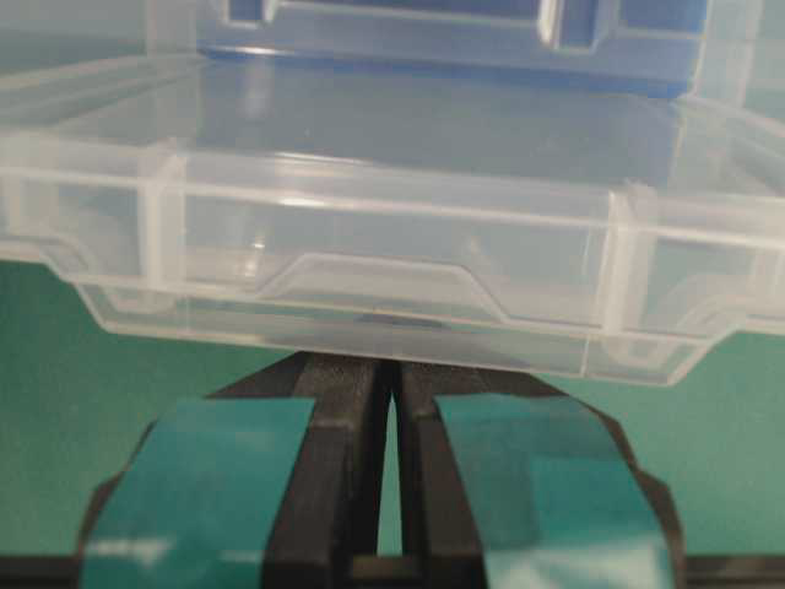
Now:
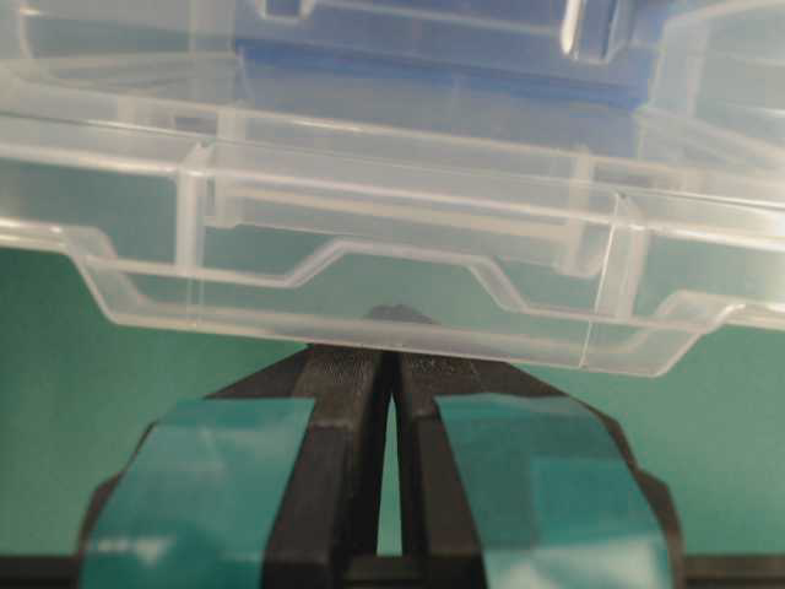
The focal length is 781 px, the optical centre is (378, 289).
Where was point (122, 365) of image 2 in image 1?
[100, 409]
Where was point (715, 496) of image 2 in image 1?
[774, 525]
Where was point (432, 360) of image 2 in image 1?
moved
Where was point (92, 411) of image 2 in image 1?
[72, 461]
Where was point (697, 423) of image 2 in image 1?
[752, 447]
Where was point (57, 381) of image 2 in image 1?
[30, 429]
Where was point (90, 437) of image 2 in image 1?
[72, 488]
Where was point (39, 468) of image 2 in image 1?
[20, 523]
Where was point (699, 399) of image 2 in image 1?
[754, 420]
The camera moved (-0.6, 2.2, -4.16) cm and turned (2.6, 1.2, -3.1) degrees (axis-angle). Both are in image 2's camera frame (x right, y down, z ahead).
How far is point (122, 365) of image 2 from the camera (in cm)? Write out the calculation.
Same point in image 1: (100, 409)
Lens distortion: small
Corrected for the turn = (100, 409) rotated by (-2.6, -1.2, 3.1) degrees = (72, 431)
Disparity in y = 431 - 365 = 66 px
Pixels from centre = 431 - 289 = 142 px
Depth = (focal length × move down - pixels from centre × move ahead) / disparity = (781 × 2.2 - 142 × (-4.16)) / 66 = (1718.2 - (-590.72)) / 66 = 2308.92 / 66 = 35.0 cm
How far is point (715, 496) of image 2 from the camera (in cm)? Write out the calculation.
Same point in image 1: (774, 525)
Lens distortion: small
Corrected for the turn = (774, 525) rotated by (-2.6, -1.2, 3.1) degrees = (745, 582)
Disparity in y = 582 - 496 = 86 px
Pixels from centre = 582 - 289 = 293 px
Depth = (focal length × move down - pixels from centre × move ahead) / disparity = (781 × 2.2 - 293 × (-4.16)) / 86 = (1718.2 - (-1218.88)) / 86 = 2937.08 / 86 = 34.2 cm
